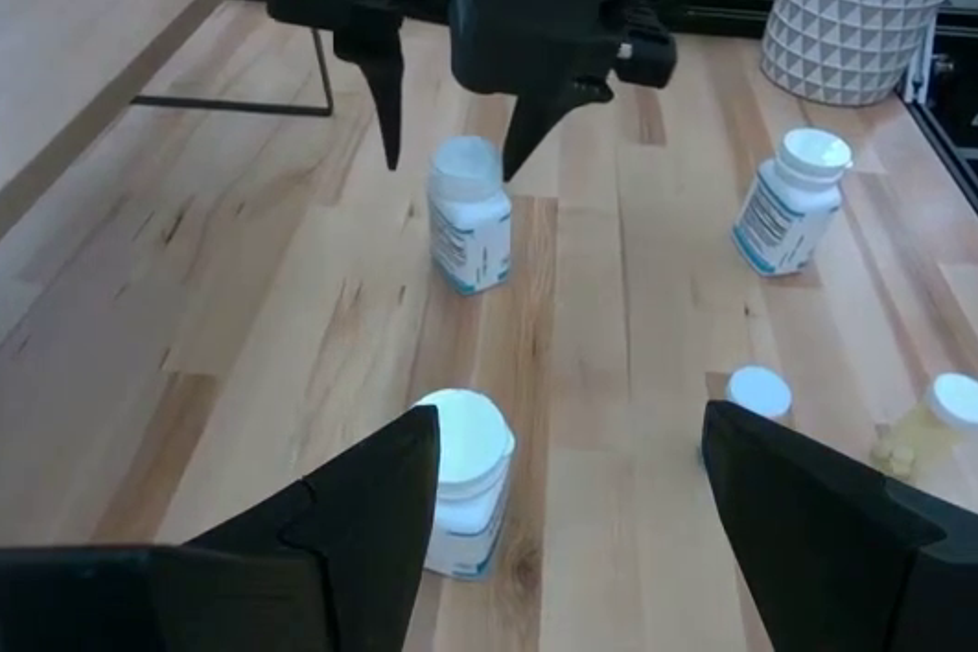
Query: Ignoring the half of the frame that the white bottle at pixel (794, 197) is in, which half remains to look at, right or left?
Options: right | left
Result: left
Query: In the horizontal range covered by the small white-capped medicine bottle at pixel (476, 431) and the white bottle at pixel (794, 197), is the white bottle at pixel (794, 197) at the right or left end?
Options: right | left
Result: right
Query: If a photographer sorted just the white bottle at pixel (794, 197) and the small white-capped medicine bottle at pixel (476, 431) into near and far layers, would the white bottle at pixel (794, 197) go in the foreground or the background?
Options: the foreground | the background
Result: the background
Query: If this photo were mirrored side-to-side, on which side of centre would the small pale bottle at pixel (954, 413) be: left or right?
Options: left | right
Result: left
Query: If the lens is focused on the white bottle at pixel (794, 197), should I tell the photographer to turn the focus nearer or farther to sharpen the small white-capped medicine bottle at pixel (476, 431)?
Options: nearer | farther
Result: nearer
Query: Tap the small pale bottle at pixel (954, 413) on its side farthest from the small white-capped medicine bottle at pixel (476, 431). Does it scoot right or left as the camera sees it?
Options: left | right
Result: left
